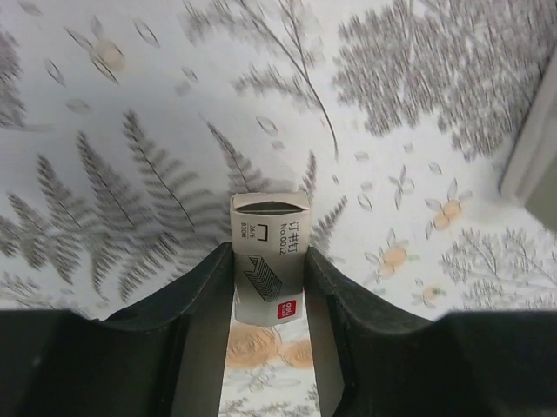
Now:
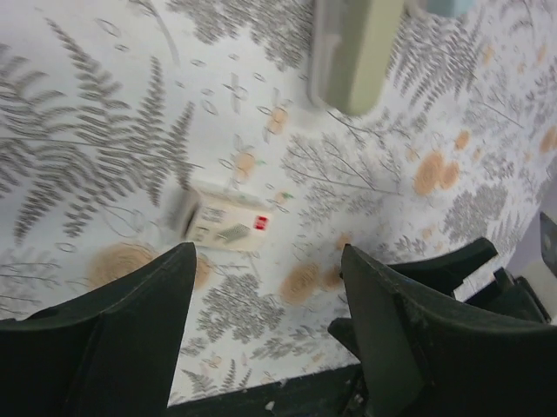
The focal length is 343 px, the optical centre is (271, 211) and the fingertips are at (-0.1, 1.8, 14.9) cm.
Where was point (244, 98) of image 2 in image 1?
[411, 191]
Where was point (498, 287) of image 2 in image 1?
out of view
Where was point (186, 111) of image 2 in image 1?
[338, 206]
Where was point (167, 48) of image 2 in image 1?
[329, 142]
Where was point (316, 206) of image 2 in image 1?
[473, 303]
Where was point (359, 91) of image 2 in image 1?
out of view
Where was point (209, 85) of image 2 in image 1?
[370, 179]
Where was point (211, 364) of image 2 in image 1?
out of view
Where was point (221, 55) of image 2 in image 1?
[392, 146]
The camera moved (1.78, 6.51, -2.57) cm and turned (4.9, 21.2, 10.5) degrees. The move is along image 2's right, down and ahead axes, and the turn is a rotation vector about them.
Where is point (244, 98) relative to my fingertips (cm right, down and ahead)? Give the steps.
In image 1: (411, 191)
Lens distortion: small
Corrected for the turn = (411, 191) rotated by (-4.9, -21.2, -10.5) degrees = (275, 209)
Parallax in y = 209 - 98 = 111 px
Pixels from centre = 209 - 211 = -2 px
Depth = (focal length × move down - pixels from centre × move ahead) / parallax = (343 × 6.51 - (-2) × (-2.57)) / 111 = (2232.93 - 5.14) / 111 = 2227.79 / 111 = 20.1 cm
Right of the camera = (x - centre x) × depth / focal length = (244 - 271) × 20.1 / 343 = -1.6 cm
Down from the camera = (y - centre y) × depth / focal length = (98 - 211) × 20.1 / 343 = -6.6 cm
Offset = (right, down, depth) - fingertips = (-1.6, -6.6, 20.1) - (-0.1, 1.8, 14.9) = (-1.5, -8.4, 5.2) cm
Between the fingers? no
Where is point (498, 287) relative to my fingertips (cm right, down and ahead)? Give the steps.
In image 1: out of view, so can't triangulate
Estimated depth ≈ 25.5 cm
Right of the camera ≈ 17.1 cm
Down from the camera ≈ 5.8 cm
Offset = (right, down, depth) - fingertips = (17.1, 5.8, 25.5) - (-0.1, 1.8, 14.9) = (17.2, 4.0, 10.6) cm
Between the fingers? no
